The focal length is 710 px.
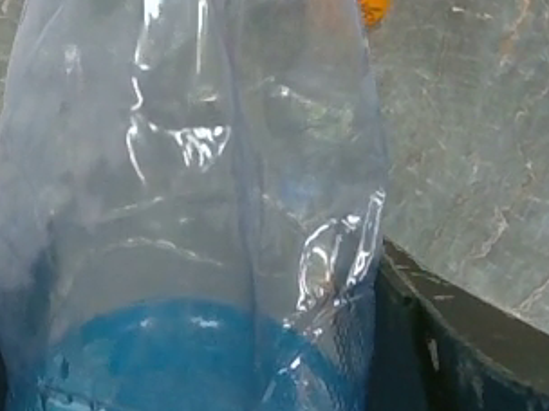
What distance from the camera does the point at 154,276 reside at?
0.086 meters

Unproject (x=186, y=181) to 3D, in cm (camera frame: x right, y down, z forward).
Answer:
(-1.1, -0.3, 8.6)

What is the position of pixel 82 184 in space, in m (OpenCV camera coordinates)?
(-0.024, -0.003, 0.085)

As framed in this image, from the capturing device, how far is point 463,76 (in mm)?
541

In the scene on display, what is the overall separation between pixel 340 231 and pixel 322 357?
0.069 feet

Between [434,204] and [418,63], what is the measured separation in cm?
12.2

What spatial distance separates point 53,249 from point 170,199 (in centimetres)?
1.6

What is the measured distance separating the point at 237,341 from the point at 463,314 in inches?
1.21

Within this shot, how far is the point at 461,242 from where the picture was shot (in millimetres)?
475

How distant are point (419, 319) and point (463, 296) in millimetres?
12

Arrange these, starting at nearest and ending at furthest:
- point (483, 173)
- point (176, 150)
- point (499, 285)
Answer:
1. point (176, 150)
2. point (499, 285)
3. point (483, 173)

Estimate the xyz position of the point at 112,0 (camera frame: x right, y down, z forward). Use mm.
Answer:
(-20, -25, 83)

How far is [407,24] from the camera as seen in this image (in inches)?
22.23

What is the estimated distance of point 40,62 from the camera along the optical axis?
85mm

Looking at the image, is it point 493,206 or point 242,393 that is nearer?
point 242,393

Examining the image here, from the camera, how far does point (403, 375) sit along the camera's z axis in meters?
0.077

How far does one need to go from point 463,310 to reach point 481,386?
0.028 m

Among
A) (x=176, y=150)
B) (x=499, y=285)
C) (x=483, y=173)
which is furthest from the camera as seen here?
(x=483, y=173)

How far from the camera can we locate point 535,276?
0.465m

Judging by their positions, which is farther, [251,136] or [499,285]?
[499,285]

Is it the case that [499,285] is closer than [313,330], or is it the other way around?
[313,330]

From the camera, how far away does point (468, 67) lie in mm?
546

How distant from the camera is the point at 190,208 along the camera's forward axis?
3.39 inches
